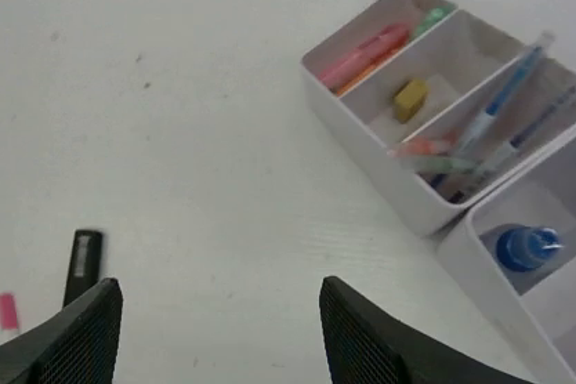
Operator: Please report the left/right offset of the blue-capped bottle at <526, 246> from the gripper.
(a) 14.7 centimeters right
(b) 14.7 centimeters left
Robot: a
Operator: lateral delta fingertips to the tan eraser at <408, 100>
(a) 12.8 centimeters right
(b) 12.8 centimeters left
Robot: a
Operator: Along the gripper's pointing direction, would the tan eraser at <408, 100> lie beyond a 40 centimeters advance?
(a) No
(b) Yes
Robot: a
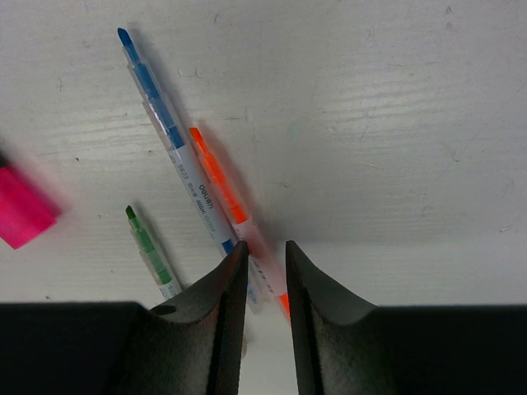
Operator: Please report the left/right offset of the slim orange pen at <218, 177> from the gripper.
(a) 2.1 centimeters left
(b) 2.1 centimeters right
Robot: a
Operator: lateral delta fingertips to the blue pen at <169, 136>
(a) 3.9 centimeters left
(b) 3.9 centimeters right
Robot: a
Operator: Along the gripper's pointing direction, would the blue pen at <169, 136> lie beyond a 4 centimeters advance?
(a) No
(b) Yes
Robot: a
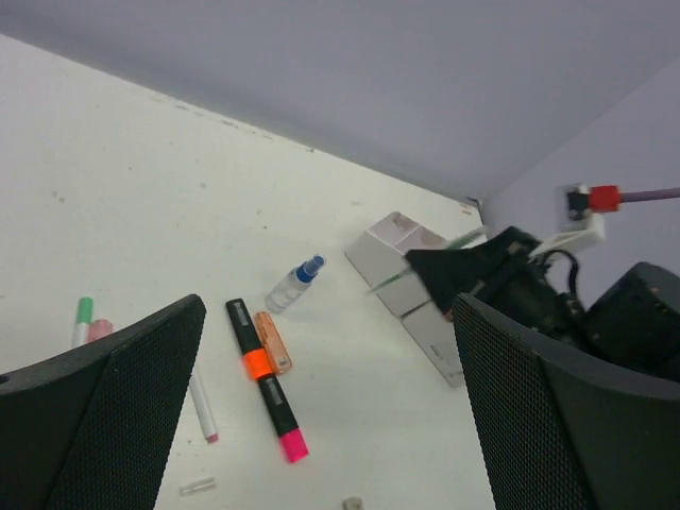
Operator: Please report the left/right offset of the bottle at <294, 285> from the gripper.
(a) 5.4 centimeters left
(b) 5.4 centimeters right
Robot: a
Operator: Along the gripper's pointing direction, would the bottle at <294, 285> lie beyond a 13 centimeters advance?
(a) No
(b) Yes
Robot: b
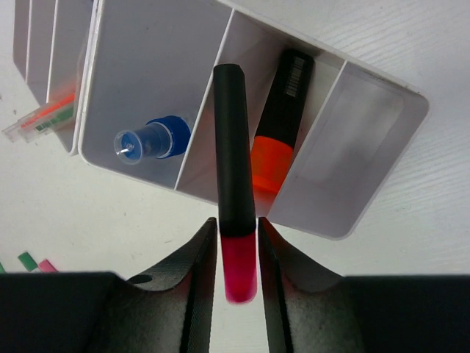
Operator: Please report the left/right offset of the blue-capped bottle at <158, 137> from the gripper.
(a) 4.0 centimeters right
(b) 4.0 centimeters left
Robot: b
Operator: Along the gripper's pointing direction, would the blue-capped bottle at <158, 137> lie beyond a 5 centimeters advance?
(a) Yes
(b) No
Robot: b
